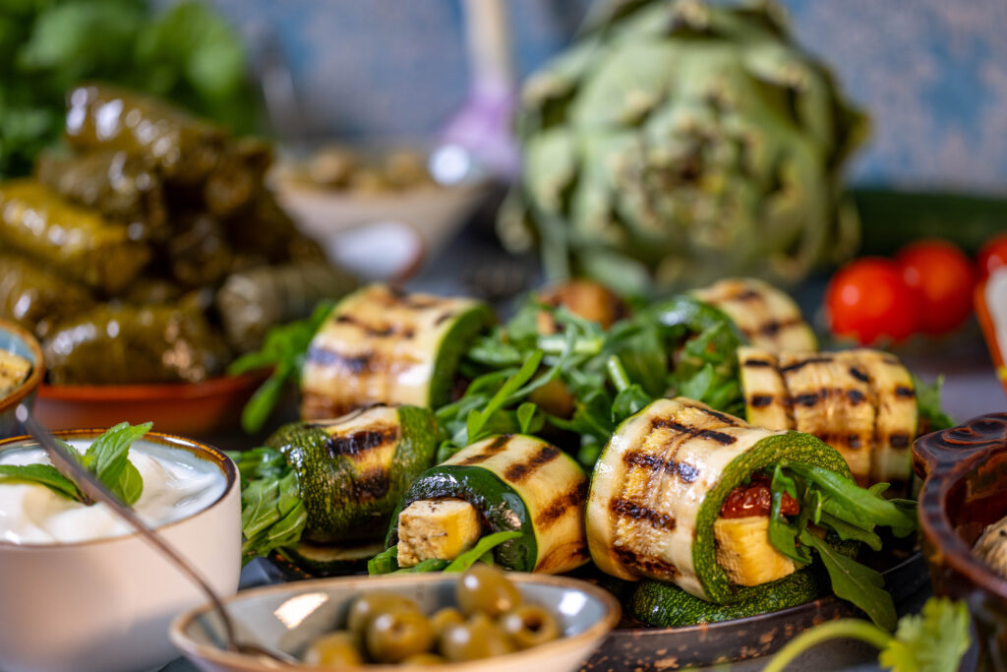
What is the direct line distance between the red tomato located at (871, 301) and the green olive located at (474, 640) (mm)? 340
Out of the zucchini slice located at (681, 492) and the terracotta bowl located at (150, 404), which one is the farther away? terracotta bowl
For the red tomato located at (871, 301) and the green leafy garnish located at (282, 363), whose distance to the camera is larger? red tomato
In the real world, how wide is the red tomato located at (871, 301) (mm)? 35
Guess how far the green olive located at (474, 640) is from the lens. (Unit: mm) 318
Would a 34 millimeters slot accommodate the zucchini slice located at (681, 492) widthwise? no
